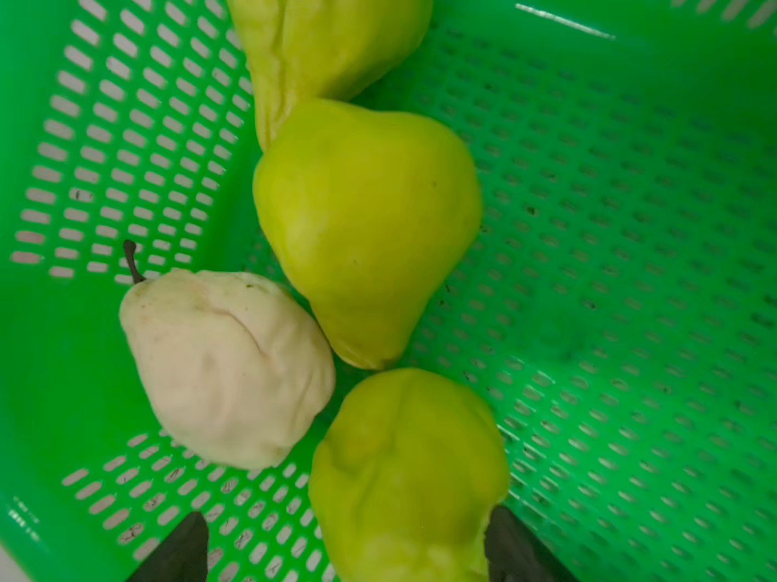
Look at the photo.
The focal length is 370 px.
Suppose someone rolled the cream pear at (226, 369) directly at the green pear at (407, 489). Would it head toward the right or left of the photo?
right

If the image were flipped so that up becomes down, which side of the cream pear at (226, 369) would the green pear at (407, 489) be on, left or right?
right

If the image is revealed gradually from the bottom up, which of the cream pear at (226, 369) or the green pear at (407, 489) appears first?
the green pear

